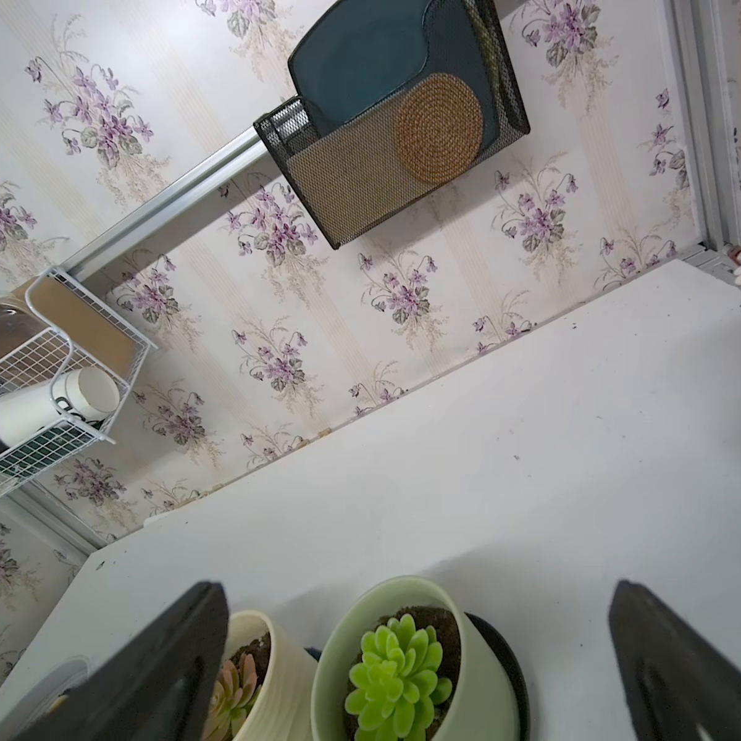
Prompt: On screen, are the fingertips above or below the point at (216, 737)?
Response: above

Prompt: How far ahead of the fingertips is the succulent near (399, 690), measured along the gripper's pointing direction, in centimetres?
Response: 6.5 centimetres

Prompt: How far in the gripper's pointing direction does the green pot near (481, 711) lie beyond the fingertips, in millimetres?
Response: 59 millimetres

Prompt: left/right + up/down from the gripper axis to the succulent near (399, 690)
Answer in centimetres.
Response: left by 0.6 centimetres, down by 15.7 centimetres

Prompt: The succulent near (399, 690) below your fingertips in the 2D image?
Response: yes

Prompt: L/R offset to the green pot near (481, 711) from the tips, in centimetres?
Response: right by 3.7 centimetres

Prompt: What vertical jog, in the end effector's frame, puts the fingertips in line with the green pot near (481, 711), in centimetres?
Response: down by 16.2 centimetres

